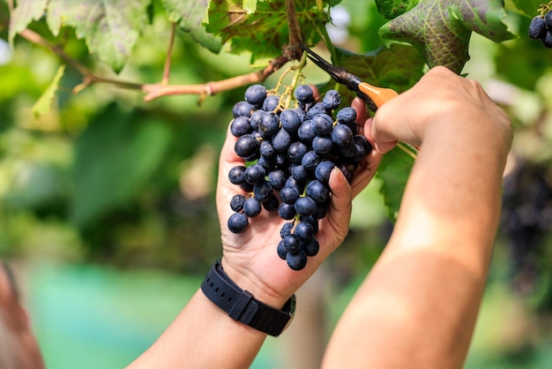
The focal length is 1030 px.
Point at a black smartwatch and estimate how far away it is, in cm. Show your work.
Position in the image: (245, 304)
Edges: (203, 280), (287, 327)
Size in the image = √((287 - 203)² + (327 - 280)²) = 96 px
Actual size ≈ 7.4 cm
Depth = focal length × actual size / size in the image = 1030 × 7.4 / 96 = 79.4 cm
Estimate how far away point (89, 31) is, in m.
0.850
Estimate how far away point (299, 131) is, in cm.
68.2
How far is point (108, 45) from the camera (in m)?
0.849
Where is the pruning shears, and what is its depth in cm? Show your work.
Position in the image: (353, 82)
Edges: (300, 45), (386, 101)
Size in the image = √((386 - 300)² + (101 - 45)²) = 103 px
Actual size ≈ 6.9 cm
Depth = focal length × actual size / size in the image = 1030 × 6.9 / 103 = 69.0 cm
